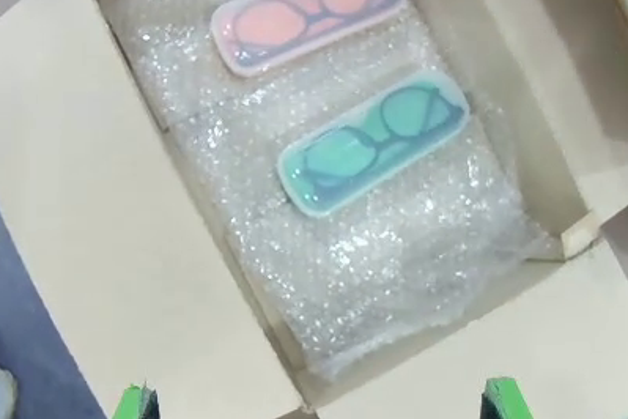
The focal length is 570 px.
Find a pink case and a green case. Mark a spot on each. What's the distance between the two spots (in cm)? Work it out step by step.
Pink case: at (307, 10), depth ≈ 43.4 cm
Green case: at (375, 144), depth ≈ 42.9 cm
Gap across the image ≈ 12.3 cm
Depth gap = 43.4 - 42.9 = 0.5 cm
Total distance = √(gap across the image² + depth gap²) = √(12.3² + 0.5²) = 12.3 cm
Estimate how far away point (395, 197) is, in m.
0.440
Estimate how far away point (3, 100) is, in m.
0.336
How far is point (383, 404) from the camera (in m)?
0.337
